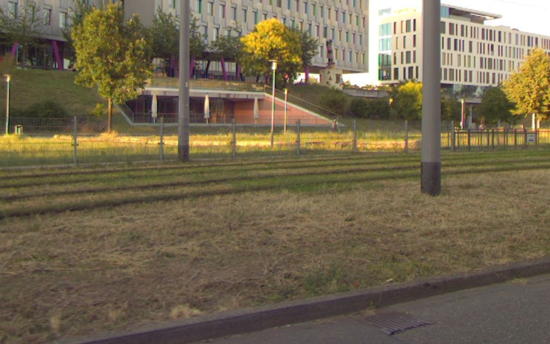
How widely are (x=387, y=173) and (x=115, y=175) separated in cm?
568

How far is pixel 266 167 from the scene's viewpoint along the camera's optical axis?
1369 cm

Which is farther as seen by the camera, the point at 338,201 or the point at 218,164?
the point at 218,164

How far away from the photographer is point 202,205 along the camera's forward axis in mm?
8497

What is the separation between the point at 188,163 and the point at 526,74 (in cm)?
6543

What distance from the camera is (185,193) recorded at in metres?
9.49

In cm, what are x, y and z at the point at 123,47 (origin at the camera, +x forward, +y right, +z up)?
(3785, -1000, 789)

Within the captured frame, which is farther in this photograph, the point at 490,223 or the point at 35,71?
the point at 35,71

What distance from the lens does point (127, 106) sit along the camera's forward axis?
192ft

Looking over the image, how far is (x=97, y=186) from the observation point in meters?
10.1

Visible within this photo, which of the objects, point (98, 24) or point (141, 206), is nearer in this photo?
point (141, 206)

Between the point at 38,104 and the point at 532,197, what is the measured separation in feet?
150

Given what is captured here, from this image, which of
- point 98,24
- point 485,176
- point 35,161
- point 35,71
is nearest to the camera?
point 485,176

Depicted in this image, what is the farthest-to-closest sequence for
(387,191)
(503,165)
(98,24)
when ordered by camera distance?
(98,24) → (503,165) → (387,191)

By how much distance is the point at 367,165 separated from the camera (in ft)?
47.5

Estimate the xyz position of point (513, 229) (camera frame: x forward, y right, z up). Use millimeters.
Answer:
(7589, 2840, -639)

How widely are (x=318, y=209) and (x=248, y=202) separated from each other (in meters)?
1.06

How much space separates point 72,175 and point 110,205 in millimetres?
3915

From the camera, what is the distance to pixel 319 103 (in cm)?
7833

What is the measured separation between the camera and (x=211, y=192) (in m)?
9.77

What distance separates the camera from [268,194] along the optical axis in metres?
9.59

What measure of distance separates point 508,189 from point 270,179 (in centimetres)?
423

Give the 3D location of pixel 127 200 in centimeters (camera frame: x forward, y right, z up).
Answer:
(887, -224, -42)
